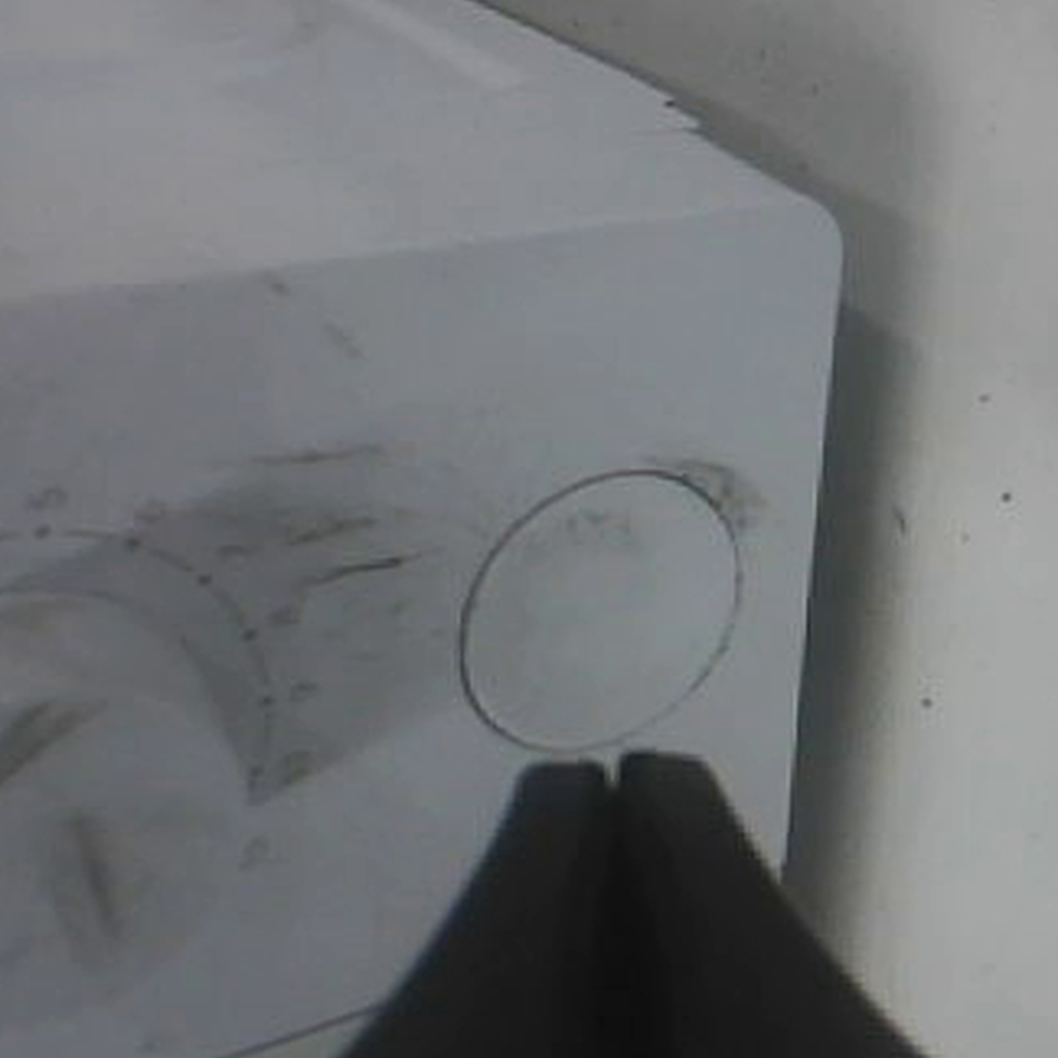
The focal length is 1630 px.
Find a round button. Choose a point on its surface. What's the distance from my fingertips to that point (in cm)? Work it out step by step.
Where the fingertips would meet: pixel (604, 880), depth ~ 12.0 cm
Round button: pixel (599, 615), depth ~ 18.5 cm
Forward = object depth - fingertip depth = 18.5 - 12.0 = 6.5 cm
Right of the fingertips ~ 0.0 cm
Down from the fingertips ~ -1.3 cm
Total distance = sqrt(forward**2 + right**2 + down**2) = sqrt(6.5**2 + 0.0**2 + (-1.3)**2) = 6.6 cm
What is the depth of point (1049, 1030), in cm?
20.1
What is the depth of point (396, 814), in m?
0.183
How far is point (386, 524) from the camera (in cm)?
16.8
